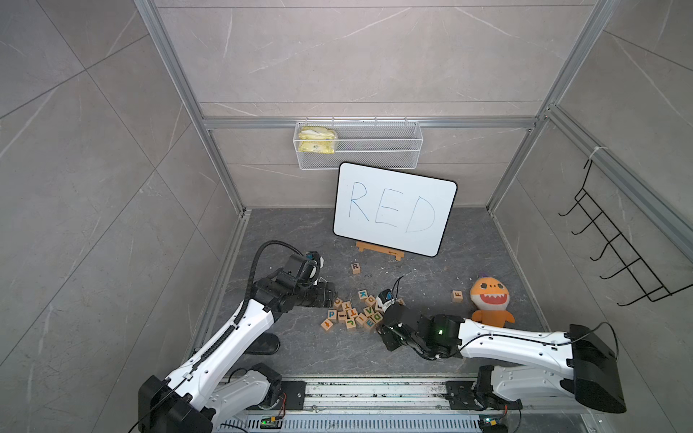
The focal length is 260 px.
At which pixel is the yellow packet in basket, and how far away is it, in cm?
(317, 140), 88.8 cm
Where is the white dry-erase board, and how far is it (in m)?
(376, 206), 0.981 m
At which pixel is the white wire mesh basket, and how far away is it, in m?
(322, 144), 0.888 m
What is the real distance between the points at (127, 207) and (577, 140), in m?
1.24
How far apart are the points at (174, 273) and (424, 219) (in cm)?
84.4
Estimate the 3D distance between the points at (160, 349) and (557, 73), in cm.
148.2
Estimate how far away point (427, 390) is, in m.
0.76
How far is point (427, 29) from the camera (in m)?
0.74
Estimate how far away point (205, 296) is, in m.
1.00
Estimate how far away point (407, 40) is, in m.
0.76
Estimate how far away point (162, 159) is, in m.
0.77
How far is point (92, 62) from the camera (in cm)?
56.6
